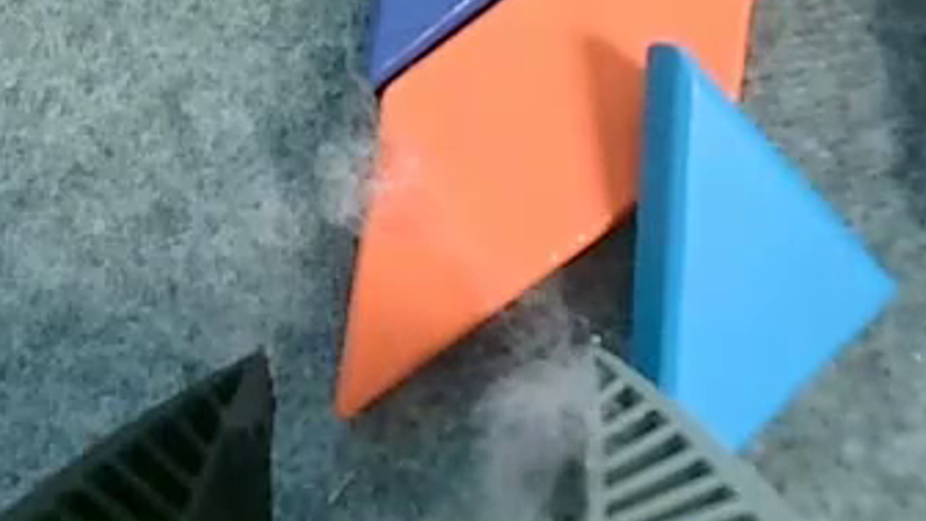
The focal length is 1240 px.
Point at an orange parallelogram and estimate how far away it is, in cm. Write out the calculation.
Location: (508, 133)
Edge pixels: (483, 16), (627, 207)
Size in the image = √((627 - 483)² + (207 - 16)²) = 239 px
Actual size ≈ 2.4 cm
Depth = focal length × actual size / size in the image = 1240 × 2.4 / 239 = 12.5 cm
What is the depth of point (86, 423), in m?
0.140
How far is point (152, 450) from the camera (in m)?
0.111
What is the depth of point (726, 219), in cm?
11.4
